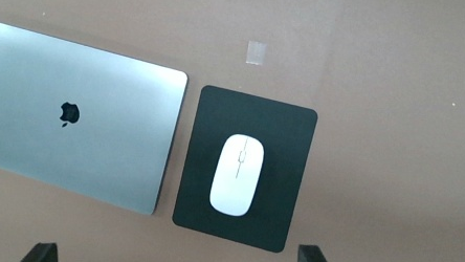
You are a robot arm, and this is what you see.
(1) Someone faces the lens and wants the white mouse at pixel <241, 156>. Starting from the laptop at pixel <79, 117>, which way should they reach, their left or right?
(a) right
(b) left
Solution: b
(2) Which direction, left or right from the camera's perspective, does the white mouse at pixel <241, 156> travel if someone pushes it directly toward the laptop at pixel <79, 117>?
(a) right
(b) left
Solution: b
